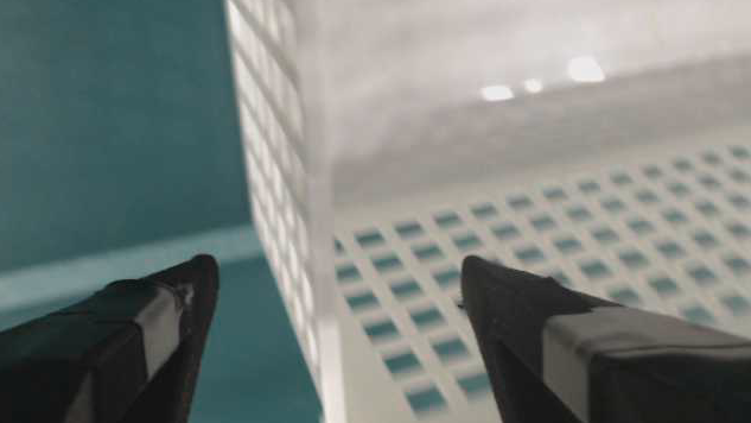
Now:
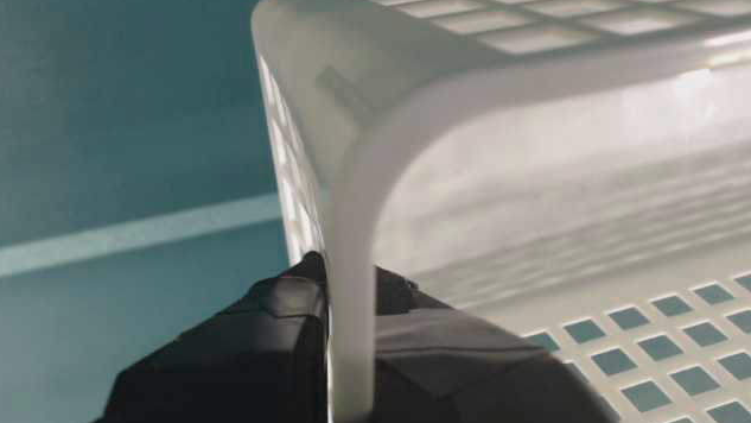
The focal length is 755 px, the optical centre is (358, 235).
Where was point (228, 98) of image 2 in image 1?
hidden
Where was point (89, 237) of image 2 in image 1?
[124, 257]
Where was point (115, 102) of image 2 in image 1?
[170, 96]
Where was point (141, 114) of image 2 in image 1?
[200, 112]
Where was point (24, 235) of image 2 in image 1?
[45, 253]
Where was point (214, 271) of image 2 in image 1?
[265, 300]
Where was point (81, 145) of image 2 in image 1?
[124, 146]
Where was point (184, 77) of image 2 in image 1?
hidden
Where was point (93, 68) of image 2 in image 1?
[146, 52]
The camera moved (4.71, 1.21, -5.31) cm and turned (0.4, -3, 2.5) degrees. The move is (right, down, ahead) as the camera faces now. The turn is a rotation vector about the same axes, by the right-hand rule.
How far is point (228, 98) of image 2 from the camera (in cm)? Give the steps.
Match in image 1: hidden, so can't triangulate
Depth ≈ 31.3 cm
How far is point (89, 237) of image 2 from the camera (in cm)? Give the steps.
Match in image 1: (124, 257)
Lens distortion: small
With the camera's turn undone = (124, 257) rotated by (-0.4, 3, -2.5) degrees = (168, 271)
Shift in x = 168 − 89 = 79 px
Pixels from centre = 168 − 358 = -190 px
Depth = (focal length × move right − pixels from centre × move ahead) / shift = (755 × 4.71 − (-190) × (-5.31)) / 79 = (3556.05 − 1008.9) / 79 = 2547.15 / 79 = 32.2 cm
